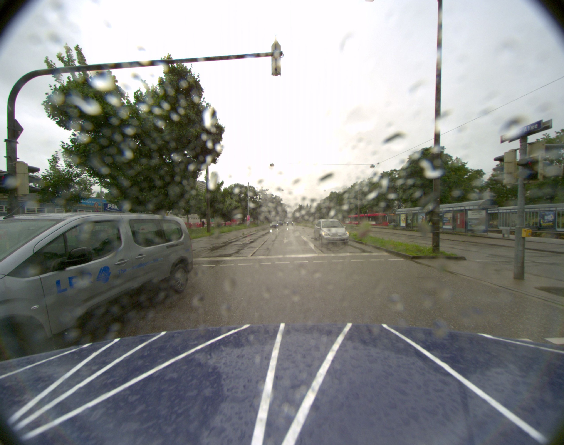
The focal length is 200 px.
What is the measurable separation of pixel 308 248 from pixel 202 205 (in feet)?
88.0

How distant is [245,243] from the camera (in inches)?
597

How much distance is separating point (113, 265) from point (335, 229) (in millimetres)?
11169

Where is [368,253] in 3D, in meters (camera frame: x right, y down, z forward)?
(4.13, 1.41, 9.58)

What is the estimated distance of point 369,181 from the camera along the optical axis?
79.4m

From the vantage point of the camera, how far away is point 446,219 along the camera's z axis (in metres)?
21.0

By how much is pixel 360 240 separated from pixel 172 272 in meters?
11.7

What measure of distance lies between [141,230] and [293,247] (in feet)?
29.9

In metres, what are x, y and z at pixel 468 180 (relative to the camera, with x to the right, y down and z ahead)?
(55.30, -13.14, 59.04)

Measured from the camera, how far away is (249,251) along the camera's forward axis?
11.4 metres

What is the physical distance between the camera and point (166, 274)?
4.02 m

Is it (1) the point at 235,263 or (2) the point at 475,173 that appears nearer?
(1) the point at 235,263

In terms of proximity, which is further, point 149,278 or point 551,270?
point 551,270

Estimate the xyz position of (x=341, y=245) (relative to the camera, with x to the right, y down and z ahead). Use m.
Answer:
(3.67, 1.30, 12.54)

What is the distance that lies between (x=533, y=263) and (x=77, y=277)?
13308mm

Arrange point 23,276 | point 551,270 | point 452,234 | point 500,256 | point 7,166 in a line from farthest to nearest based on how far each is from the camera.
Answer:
1. point 452,234
2. point 500,256
3. point 551,270
4. point 7,166
5. point 23,276

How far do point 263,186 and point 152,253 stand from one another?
59.9 metres

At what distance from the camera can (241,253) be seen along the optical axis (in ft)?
35.2

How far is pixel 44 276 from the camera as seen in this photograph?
2.12 meters

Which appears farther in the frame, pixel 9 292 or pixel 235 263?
pixel 235 263

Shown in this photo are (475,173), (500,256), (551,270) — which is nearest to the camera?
(551,270)

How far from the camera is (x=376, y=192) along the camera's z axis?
6503 centimetres

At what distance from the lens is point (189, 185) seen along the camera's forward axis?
13932 mm
